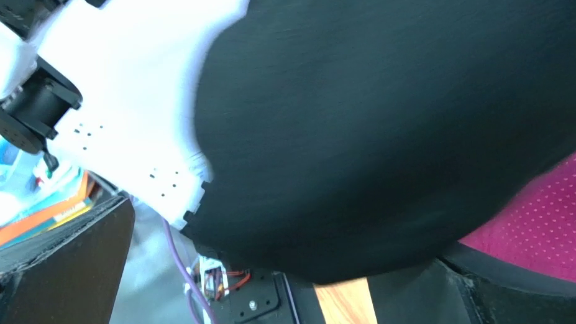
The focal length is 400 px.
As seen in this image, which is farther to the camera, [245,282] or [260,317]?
[245,282]

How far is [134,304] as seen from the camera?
65.1 centimetres

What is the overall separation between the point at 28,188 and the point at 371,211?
0.969 meters

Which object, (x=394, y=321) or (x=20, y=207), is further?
(x=20, y=207)

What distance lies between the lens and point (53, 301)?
87 mm

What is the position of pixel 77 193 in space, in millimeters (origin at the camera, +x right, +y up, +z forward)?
(-432, -65, 776)

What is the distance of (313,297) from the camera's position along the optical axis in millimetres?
528

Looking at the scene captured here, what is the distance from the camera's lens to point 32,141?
1.437 ft

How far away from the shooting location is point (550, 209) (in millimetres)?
240

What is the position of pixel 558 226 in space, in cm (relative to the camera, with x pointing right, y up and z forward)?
(14.7, -3.5, 23.6)

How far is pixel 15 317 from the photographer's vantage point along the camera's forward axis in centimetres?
7.2

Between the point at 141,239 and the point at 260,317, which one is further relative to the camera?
the point at 141,239

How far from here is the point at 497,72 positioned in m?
0.079

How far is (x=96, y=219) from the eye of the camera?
114 mm

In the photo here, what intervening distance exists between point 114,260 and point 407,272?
0.298 feet

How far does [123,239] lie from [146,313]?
22.16 inches
